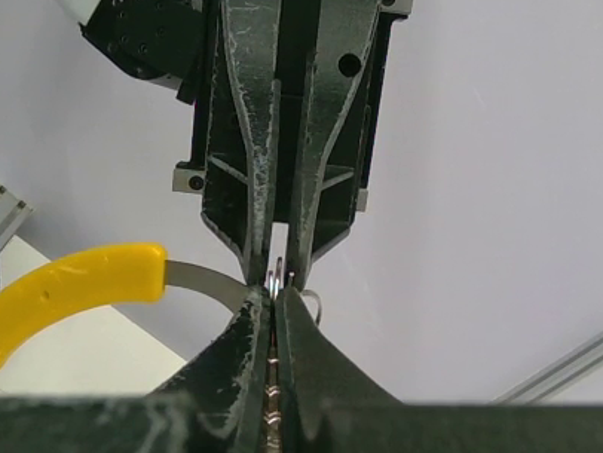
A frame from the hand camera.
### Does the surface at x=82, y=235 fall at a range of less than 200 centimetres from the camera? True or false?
true

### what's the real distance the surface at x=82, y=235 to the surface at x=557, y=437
78.1 centimetres

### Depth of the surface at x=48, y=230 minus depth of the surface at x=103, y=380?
10.7 centimetres

